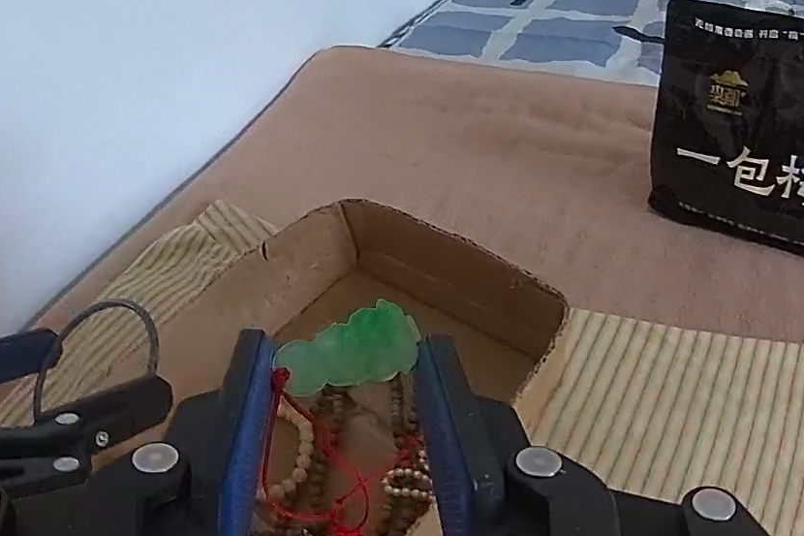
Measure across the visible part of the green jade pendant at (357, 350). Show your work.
Actual size ≈ 2.9 cm
Opposite edges: (288, 379), (417, 326)
Size in the image = √((417 − 288)² + (379 − 326)²) = 139 px
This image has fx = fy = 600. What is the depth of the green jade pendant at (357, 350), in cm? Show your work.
Distance = focal length × actual size / size in the image = 600 × 2.9 / 139 = 12.5 cm
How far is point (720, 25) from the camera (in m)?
0.30
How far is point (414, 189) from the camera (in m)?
0.46
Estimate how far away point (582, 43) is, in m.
0.61
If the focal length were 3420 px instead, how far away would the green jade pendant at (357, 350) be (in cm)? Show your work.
Distance = focal length × actual size / size in the image = 3420 × 2.9 / 139 = 71.4 cm
